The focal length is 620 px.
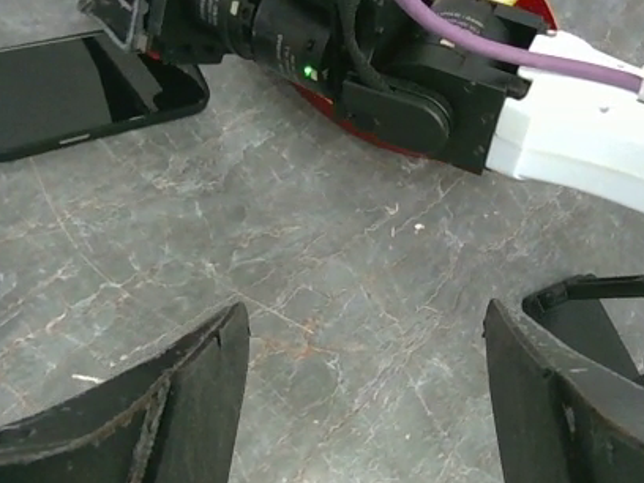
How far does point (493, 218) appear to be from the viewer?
1.629ft

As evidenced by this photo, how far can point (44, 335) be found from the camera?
0.364 meters

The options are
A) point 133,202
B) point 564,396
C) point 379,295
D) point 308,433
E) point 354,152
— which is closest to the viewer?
point 564,396

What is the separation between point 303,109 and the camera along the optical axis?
48.1 cm

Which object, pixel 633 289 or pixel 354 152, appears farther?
pixel 354 152

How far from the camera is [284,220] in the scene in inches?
17.28

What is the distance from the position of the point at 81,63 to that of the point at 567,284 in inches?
15.19

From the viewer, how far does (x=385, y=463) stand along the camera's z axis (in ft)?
1.285

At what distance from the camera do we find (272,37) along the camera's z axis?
320 millimetres

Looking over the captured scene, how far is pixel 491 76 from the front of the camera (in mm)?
272

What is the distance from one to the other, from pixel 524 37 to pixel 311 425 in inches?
10.10

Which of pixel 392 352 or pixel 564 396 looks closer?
pixel 564 396

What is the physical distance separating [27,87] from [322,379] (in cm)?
26.5

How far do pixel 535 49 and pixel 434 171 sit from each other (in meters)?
0.215

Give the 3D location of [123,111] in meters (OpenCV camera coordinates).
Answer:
(-0.131, -0.087, 0.423)

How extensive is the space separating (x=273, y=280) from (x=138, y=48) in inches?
6.52

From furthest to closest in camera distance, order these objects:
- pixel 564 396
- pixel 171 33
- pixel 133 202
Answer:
pixel 133 202, pixel 171 33, pixel 564 396

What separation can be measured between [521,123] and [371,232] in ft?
0.640

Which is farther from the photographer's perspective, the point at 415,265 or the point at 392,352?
the point at 415,265

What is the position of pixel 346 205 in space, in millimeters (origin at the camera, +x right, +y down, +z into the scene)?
(19, -26, 458)

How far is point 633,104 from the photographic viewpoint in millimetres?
263

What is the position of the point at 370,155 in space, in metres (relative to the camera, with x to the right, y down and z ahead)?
(0.038, -0.067, 0.483)

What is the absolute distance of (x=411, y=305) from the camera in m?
0.442
